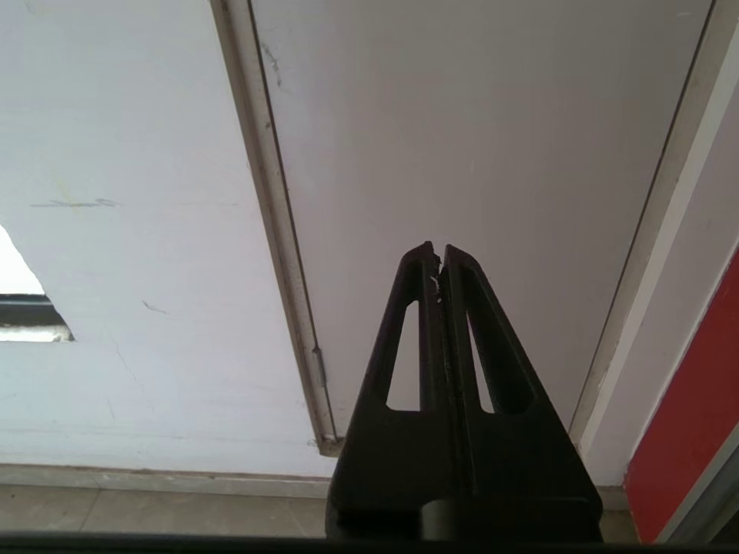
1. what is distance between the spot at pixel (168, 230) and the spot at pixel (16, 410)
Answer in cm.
66.4 cm.
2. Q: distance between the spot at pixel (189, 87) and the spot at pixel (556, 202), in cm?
48.8 cm.
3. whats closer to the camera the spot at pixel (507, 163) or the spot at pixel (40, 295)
The spot at pixel (507, 163).
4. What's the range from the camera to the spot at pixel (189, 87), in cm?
59.5 cm.
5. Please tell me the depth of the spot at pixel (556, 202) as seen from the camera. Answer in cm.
67.6 cm.
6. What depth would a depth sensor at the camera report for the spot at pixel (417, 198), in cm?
69.5 cm.
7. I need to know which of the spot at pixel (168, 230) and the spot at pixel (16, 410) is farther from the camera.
The spot at pixel (16, 410).
